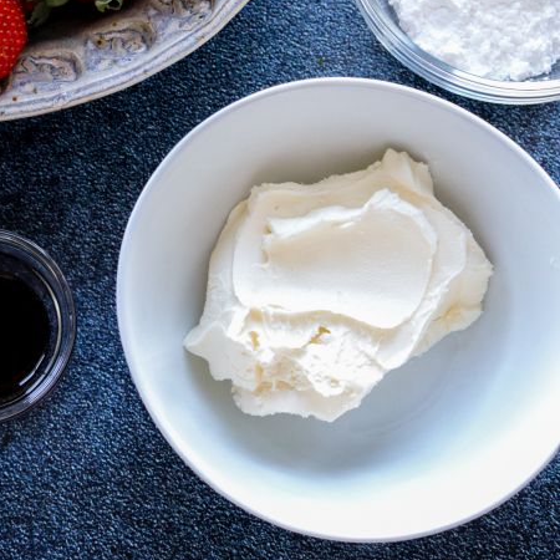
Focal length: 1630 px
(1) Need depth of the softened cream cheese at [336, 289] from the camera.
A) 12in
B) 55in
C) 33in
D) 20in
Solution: D
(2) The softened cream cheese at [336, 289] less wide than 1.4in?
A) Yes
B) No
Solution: B
